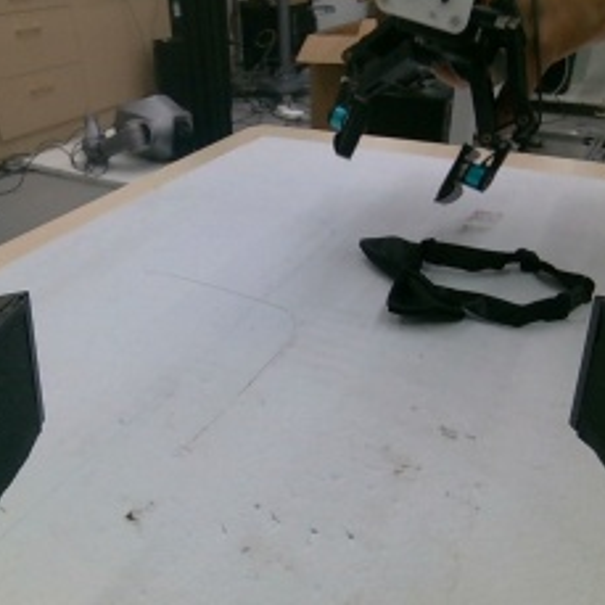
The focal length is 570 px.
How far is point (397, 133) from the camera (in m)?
2.189
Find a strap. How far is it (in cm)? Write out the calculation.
Pixel: (429, 302)
Edges: (390, 277), (593, 290)
Size in the image = sqrt((593 - 390)^2 + (290 - 277)^2) = 203 px
True size ≈ 12.7 cm
Depth = focal length * true size / size in the image = 570 * 12.7 / 203 = 35.7 cm
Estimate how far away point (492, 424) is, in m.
0.266
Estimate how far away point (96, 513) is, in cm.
23.5
